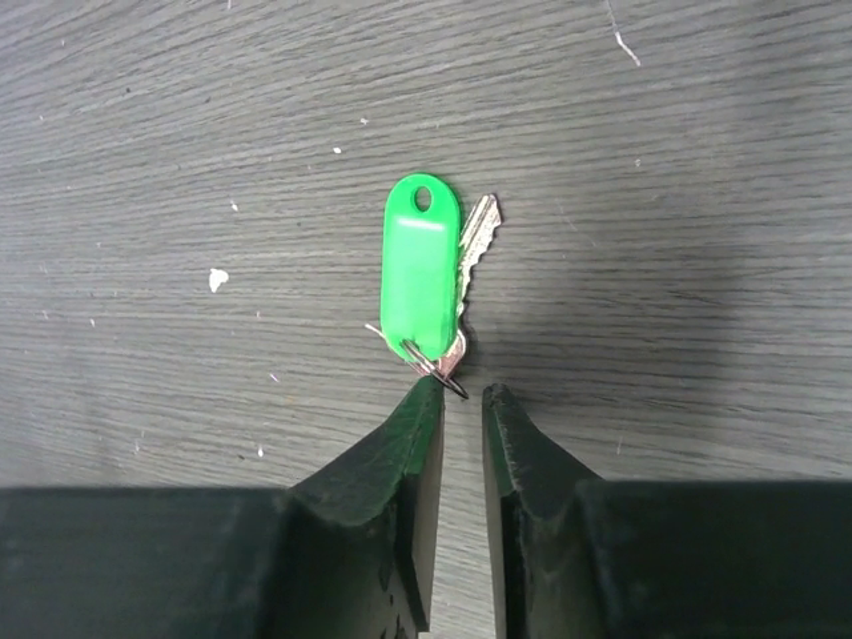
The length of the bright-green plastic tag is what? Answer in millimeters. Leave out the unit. 43
